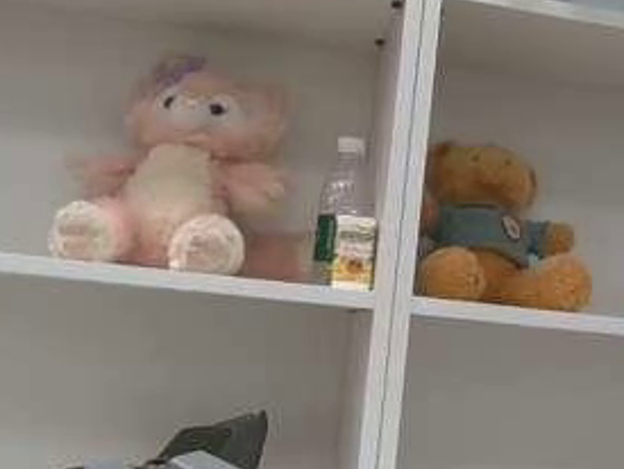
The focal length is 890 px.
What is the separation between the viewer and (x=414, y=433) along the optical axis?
114.1cm

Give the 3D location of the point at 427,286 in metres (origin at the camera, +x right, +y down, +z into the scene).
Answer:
(0.125, 0.056, 0.947)

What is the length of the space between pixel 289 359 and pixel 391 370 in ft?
0.833

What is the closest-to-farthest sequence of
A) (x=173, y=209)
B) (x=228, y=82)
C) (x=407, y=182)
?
(x=407, y=182) → (x=173, y=209) → (x=228, y=82)

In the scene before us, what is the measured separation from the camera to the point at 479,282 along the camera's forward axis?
94.7 cm

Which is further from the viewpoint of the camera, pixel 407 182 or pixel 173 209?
pixel 173 209

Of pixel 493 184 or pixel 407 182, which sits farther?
pixel 493 184

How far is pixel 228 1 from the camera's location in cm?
105.4

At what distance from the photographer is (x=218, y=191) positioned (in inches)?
41.00

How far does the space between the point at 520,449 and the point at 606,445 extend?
0.397 feet

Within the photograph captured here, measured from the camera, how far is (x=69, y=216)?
0.936 metres

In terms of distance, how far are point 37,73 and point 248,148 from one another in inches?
11.69

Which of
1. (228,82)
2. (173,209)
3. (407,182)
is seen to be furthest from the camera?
(228,82)

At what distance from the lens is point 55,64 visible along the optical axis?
3.804ft

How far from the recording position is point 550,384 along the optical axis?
3.799ft

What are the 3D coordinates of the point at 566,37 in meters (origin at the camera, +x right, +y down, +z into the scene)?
(0.300, -0.234, 1.016)

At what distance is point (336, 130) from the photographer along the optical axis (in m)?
1.171

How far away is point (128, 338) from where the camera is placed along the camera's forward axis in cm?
113.1

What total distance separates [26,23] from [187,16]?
204 mm

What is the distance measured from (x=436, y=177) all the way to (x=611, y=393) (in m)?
0.380

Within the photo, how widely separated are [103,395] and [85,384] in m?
0.026

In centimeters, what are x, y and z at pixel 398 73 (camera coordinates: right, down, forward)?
(9.4, -17.4, 95.5)

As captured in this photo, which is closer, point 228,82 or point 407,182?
point 407,182
